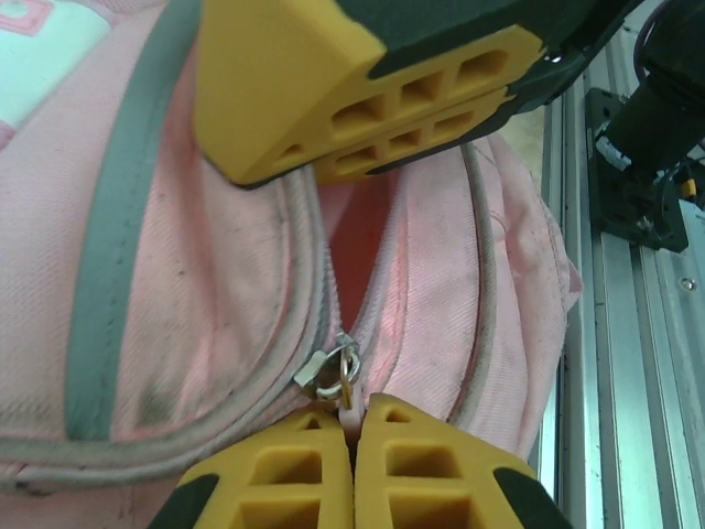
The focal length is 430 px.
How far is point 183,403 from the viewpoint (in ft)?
0.265

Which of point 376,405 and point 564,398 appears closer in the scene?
point 376,405

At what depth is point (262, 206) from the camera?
3.25 inches

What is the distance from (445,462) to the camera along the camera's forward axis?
6.9 centimetres

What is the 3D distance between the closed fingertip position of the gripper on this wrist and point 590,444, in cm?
18.8

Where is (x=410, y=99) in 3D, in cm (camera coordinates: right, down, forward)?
(1.0, -2.7, 7.1)

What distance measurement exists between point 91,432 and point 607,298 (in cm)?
29.9

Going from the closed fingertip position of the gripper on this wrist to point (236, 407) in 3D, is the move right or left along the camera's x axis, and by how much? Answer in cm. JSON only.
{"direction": "left", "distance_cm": 2.2}

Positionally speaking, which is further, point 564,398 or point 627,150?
point 627,150

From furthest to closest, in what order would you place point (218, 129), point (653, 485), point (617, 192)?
point (617, 192), point (653, 485), point (218, 129)

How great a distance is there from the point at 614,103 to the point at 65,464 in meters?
0.486

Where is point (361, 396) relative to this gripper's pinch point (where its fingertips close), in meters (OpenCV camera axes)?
(0.001, -0.009, -0.008)

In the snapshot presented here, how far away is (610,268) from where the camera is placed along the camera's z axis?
298mm

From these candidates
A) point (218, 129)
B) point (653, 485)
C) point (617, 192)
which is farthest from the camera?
point (617, 192)

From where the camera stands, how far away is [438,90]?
0.226 ft

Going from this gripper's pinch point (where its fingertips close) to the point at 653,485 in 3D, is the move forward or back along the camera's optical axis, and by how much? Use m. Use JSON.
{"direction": "forward", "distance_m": 0.122}

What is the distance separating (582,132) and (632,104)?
6.0cm

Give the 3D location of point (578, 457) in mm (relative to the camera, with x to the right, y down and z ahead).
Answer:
(117, 98, 218)

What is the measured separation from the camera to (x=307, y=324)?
79mm

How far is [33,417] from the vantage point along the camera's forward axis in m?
0.075

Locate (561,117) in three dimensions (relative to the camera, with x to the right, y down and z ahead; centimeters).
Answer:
(19.7, -13.6, 39.8)

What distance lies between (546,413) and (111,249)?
9.09 inches

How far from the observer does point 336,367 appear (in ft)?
0.272

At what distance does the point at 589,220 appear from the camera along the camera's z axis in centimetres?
32.2

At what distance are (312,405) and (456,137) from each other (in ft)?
0.212

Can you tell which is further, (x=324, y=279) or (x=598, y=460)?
(x=598, y=460)

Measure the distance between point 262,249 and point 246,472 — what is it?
1.50 inches
